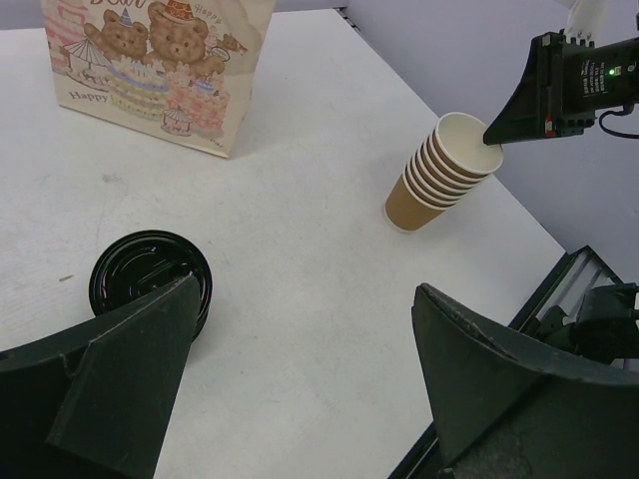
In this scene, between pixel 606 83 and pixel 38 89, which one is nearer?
pixel 606 83

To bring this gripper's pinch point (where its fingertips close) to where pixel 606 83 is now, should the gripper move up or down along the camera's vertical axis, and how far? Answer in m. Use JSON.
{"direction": "up", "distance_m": 0.161}

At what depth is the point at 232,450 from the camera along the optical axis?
13.99 inches

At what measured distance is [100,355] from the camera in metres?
0.084

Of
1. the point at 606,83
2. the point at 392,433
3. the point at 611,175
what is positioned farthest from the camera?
the point at 611,175

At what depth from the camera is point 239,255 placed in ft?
1.508

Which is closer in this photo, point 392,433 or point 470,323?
point 470,323

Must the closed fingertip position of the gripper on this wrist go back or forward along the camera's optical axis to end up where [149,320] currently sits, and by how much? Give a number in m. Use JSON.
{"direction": "back", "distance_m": 0.042}

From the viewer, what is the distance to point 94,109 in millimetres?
467

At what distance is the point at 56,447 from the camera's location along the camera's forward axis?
71 mm

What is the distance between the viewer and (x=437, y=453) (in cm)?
42.9

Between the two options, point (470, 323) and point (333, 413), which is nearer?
point (470, 323)

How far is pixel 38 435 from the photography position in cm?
6.6

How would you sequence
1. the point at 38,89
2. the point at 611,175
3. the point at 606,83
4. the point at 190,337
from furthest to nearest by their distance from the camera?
the point at 611,175
the point at 38,89
the point at 606,83
the point at 190,337

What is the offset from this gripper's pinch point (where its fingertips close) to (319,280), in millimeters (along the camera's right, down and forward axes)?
(7, 28, 335)

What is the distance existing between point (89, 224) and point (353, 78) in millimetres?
545

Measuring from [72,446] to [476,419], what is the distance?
8.5 centimetres

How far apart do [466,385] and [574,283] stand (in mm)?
705

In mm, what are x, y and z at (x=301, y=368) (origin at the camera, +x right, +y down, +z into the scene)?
(-17, 133, 419)

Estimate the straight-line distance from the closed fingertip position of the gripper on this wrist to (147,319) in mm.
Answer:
60

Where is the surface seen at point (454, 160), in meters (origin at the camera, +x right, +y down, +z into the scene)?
(0.153, -0.093, 0.437)

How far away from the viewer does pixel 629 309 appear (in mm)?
443

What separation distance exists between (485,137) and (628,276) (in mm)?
488

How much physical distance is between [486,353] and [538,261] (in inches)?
27.12

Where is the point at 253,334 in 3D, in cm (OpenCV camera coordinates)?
(-6.8, 9.7, 41.8)

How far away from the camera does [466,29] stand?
750 mm

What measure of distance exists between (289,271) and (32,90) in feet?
1.238
